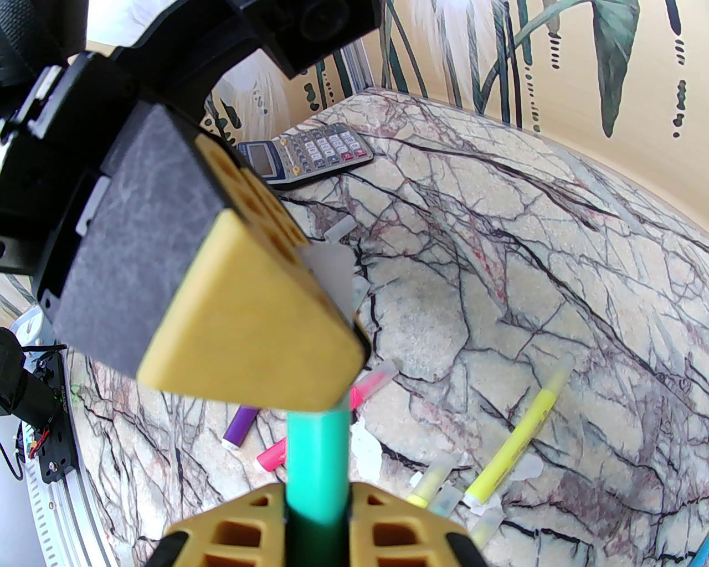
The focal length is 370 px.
The surface at column 258, row 79 is how far from the camera, in mm? A rough figure will do. Tell me briefly. Depth: 608 millimeters.
How far is the surface at column 293, row 423 from where the picture was taken, in mm? A rough figure will do. Tell me briefly. 78 millimeters from the camera.
What's the camera depth reading for the surface at column 559, row 204, in mm? A rough figure will do. Tell me briefly. About 338 millimeters from the camera.
